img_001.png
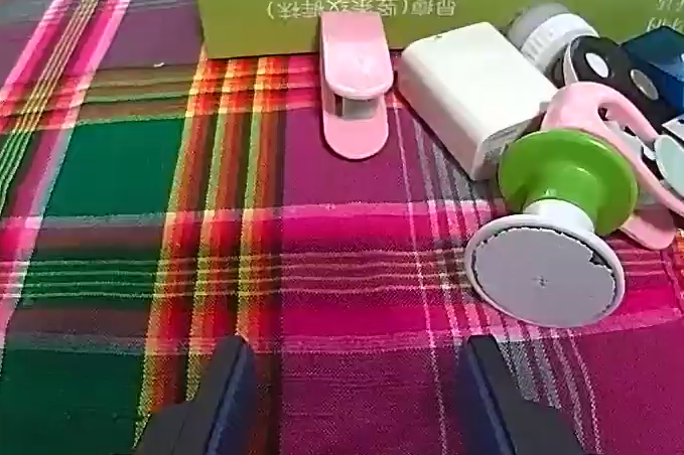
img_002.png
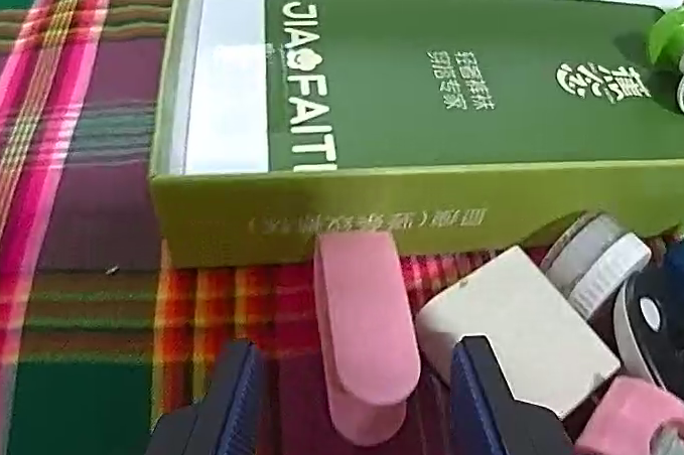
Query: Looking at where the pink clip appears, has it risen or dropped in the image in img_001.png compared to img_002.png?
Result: Risen
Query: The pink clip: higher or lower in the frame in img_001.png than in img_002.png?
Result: Higher
